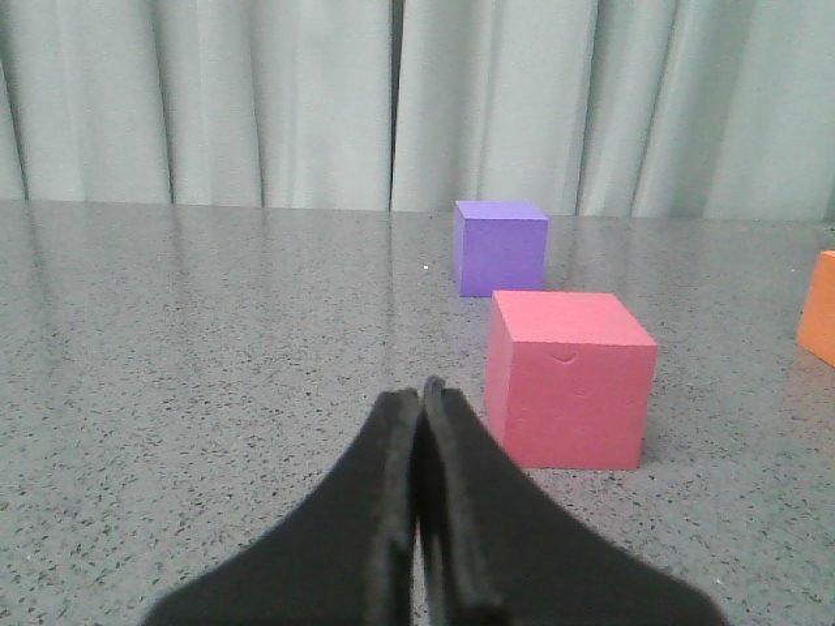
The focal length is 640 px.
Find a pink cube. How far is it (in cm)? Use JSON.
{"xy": [569, 355], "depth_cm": 25.9}
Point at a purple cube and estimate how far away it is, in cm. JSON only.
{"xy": [500, 235], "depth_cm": 45.6}
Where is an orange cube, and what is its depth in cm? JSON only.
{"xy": [816, 333], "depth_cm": 39.7}
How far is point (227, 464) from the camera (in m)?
0.272
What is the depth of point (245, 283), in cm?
48.3
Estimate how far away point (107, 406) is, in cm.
31.3
